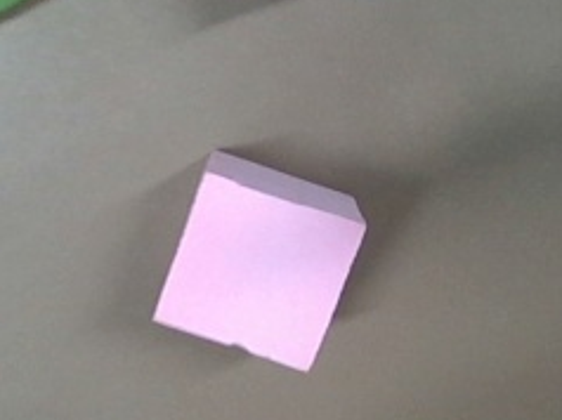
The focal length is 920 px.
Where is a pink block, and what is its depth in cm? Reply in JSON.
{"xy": [268, 244], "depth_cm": 33.3}
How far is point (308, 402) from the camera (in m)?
0.405
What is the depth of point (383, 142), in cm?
38.5
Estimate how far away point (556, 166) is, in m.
0.387
